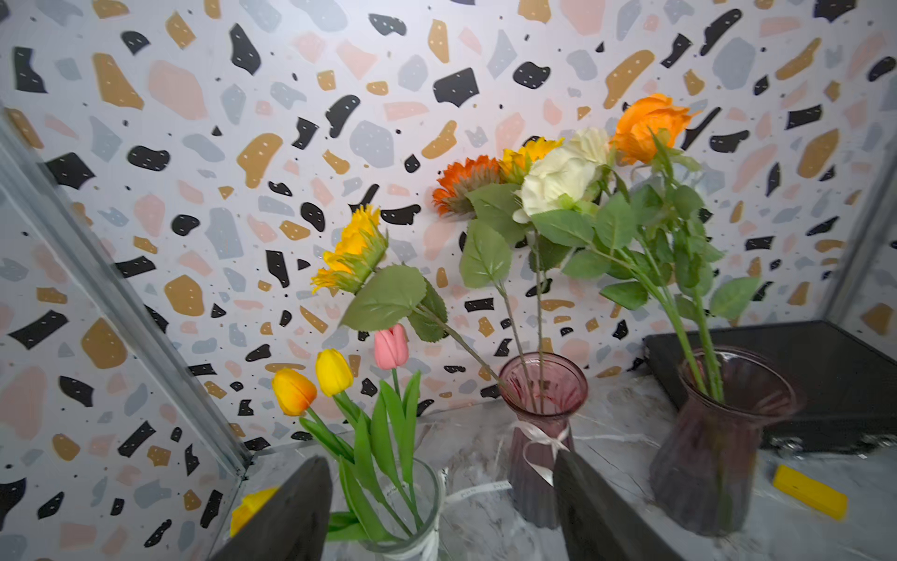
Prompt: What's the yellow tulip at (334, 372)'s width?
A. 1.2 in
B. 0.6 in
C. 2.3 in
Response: A

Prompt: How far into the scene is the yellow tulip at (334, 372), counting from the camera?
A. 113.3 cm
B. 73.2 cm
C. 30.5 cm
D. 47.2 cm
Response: C

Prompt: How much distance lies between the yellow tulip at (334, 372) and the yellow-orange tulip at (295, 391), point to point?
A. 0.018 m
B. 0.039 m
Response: B

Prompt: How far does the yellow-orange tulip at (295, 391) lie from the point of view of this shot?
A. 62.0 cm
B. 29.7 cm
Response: B

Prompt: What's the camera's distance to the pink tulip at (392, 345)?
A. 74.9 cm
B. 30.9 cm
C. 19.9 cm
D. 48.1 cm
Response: B

